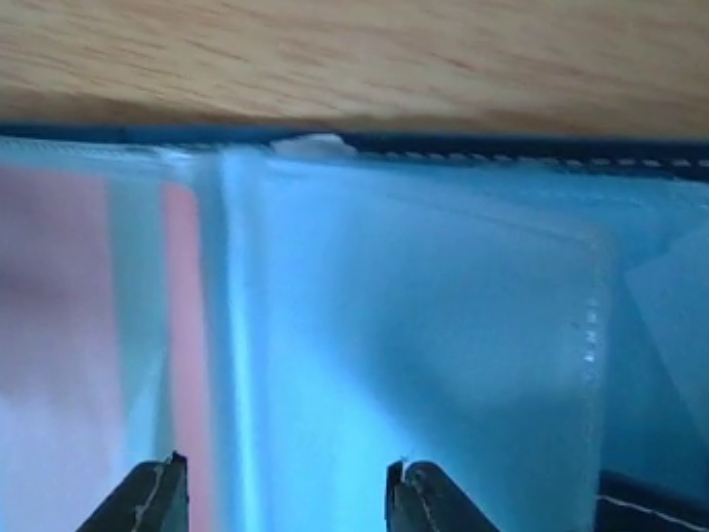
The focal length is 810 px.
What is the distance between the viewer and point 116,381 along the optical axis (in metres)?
0.140

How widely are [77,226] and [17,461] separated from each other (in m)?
0.055

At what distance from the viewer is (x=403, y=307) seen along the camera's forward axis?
114 mm

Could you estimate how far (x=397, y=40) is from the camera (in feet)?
0.364

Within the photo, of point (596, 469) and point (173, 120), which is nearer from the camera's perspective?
point (596, 469)

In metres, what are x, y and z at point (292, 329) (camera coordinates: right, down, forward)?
(-0.010, 0.010, 0.123)

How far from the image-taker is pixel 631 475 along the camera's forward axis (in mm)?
106

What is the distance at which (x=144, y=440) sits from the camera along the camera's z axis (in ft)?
0.464

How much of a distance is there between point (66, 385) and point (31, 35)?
0.063 meters

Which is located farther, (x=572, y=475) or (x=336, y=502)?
(x=336, y=502)

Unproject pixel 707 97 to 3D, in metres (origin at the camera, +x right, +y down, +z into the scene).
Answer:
(0.042, -0.020, 0.098)

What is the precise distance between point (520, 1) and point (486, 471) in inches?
2.45

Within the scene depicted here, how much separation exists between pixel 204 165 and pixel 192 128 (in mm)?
10

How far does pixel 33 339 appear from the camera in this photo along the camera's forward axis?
145 mm

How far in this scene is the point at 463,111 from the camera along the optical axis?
11.0 cm

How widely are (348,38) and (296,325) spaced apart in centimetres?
4.3

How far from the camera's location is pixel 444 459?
116 mm

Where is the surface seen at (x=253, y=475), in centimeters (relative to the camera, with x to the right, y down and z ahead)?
(-1.7, 3.5, 13.5)

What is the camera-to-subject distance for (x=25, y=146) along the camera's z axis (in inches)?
5.27

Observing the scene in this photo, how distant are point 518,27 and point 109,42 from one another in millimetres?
68
